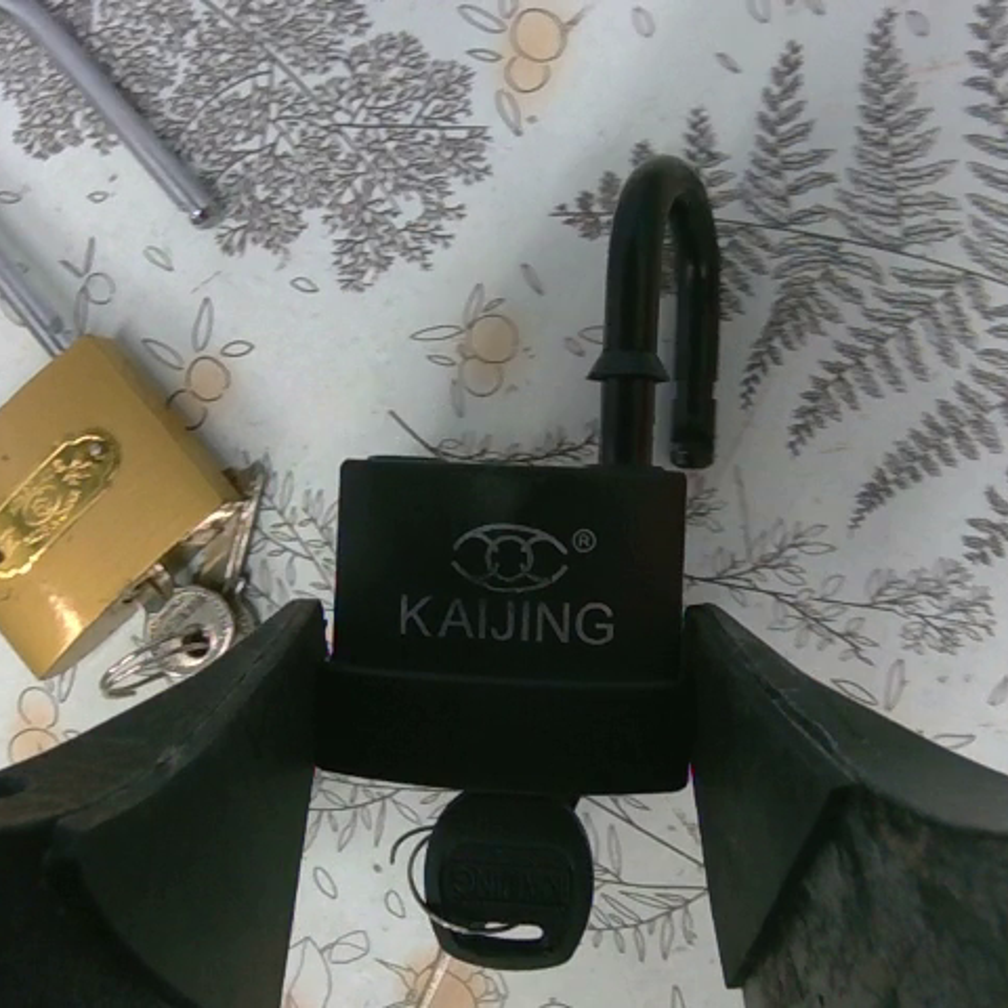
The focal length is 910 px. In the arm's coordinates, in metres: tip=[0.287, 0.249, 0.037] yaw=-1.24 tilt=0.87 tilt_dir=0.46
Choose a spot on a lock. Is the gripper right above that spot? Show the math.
Lock: pixel (505, 683)
Going straight down, the gripper lands at: (505, 626)
Offset right in the picture ≈ 0.002 m
Offset up in the picture ≈ -0.006 m
Picture right, in the arm's axes = (cos(yaw), sin(yaw)) = (cos(-1.24), sin(-1.24)) = (0.325, -0.946)
Picture up, in the arm's axes = (-sin(yaw), cos(yaw)) = (0.946, 0.325)
Move = offset right * picture right + offset up * picture up = 0.002 * (0.325, -0.946) + (-0.006) * (0.946, 0.325) = (-0.005, -0.004) m
Goal = tip + move = (0.287, 0.249) + (-0.005, -0.004) = (0.282, 0.245) m
Distance to move = sqrt((-0.005)^2 + (-0.004)^2) = 0.006 m
Lined up (within 0.02 m)? 0.006 < 0.02, so yes
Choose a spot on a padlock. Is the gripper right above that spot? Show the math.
Padlock: pixel (66, 502)
Going straight down, the gripper lands at: (505, 626)
Offset right in the picture ≈ -0.090 m
Offset up in the picture ≈ 0.020 m
Picture right, in the arm's axes = (cos(yaw), sin(yaw)) = (cos(-1.24), sin(-1.24)) = (0.325, -0.946)
Picture up, in the arm's axes = (-sin(yaw), cos(yaw)) = (0.946, 0.325)
Move = offset right * picture right + offset up * picture up = -0.090 * (0.325, -0.946) + 0.020 * (0.946, 0.325) = (-0.010, 0.092) m
Goal = tip + move = (0.287, 0.249) + (-0.010, 0.092) = (0.277, 0.341) m
Distance to move = sqrt((-0.010)^2 + 0.092^2) = 0.093 m
Lined up (within 0.02 m)? 0.093 >= 0.02, so no
